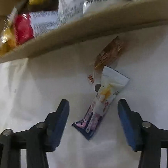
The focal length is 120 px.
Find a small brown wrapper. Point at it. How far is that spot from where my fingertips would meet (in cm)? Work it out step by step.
Where the fingertips would meet: pixel (94, 105), depth ≈ 12.9 cm
Small brown wrapper: pixel (110, 52), depth ≈ 13.5 cm
Forward = object depth − fingertip depth = 13.5 − 12.9 = 0.6 cm
Right of the fingertips ≈ 1.9 cm
Down from the fingertips ≈ -5.9 cm
Straight-line distance = √(forward² + right² + down²) = √(0.6² + 1.9² + (-5.9)²) = 6.2 cm
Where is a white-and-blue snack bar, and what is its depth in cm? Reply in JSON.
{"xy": [101, 104], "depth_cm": 12.9}
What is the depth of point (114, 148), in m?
0.125
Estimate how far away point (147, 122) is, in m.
0.078
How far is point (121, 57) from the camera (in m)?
0.135
